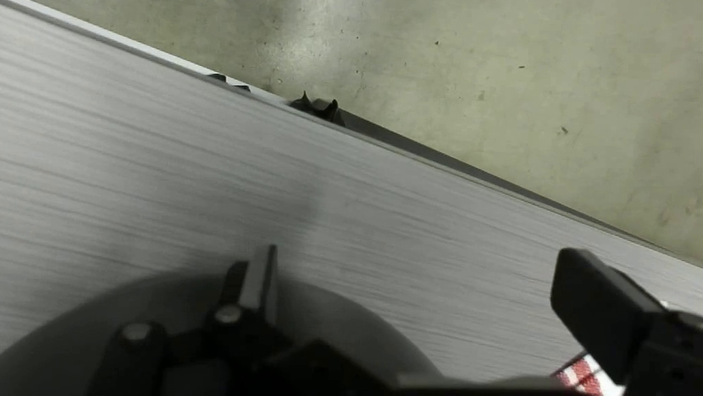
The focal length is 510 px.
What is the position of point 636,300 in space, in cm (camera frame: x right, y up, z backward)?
(7.1, -2.6, -13.2)

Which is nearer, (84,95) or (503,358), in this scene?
(84,95)

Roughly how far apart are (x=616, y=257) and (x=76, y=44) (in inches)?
11.78

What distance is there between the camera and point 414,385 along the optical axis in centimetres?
9.7

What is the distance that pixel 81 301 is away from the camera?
203 millimetres

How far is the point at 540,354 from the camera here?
310 mm

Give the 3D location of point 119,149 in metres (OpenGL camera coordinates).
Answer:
(-0.090, 0.019, -0.193)

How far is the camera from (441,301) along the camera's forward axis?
0.890 feet

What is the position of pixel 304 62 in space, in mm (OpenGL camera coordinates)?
(-111, 319, -1199)

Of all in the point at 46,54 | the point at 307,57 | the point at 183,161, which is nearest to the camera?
the point at 46,54

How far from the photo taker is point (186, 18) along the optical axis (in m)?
1.091

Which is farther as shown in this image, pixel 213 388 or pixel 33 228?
pixel 33 228

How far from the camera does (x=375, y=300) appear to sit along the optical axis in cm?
25.6

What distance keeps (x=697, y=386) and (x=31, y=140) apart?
0.207 m

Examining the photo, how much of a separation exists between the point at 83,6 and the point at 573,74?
1.234 metres

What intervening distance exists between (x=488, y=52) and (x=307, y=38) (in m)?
0.481

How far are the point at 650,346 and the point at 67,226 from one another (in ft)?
0.639

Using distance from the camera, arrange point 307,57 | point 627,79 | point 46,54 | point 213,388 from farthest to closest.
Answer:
point 627,79
point 307,57
point 46,54
point 213,388

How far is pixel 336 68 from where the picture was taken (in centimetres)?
122.6

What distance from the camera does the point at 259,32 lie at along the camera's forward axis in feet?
3.767

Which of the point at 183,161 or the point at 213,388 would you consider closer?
the point at 213,388

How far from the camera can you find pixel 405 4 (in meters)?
1.234

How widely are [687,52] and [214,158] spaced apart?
5.710ft
